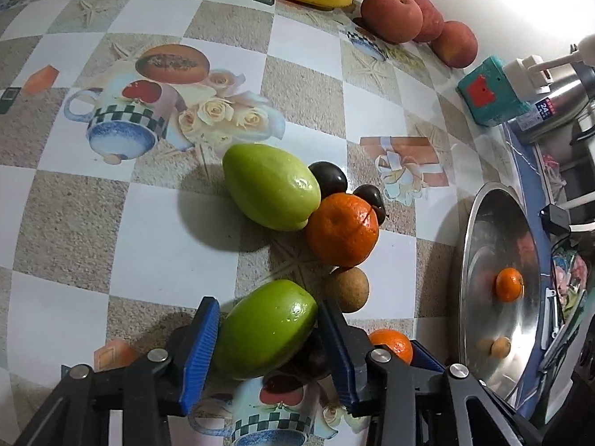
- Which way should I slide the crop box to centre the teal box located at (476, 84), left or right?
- Right.
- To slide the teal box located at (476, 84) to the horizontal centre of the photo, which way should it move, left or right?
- Left.
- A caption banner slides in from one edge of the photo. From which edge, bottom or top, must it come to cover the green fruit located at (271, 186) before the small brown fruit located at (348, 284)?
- Top.
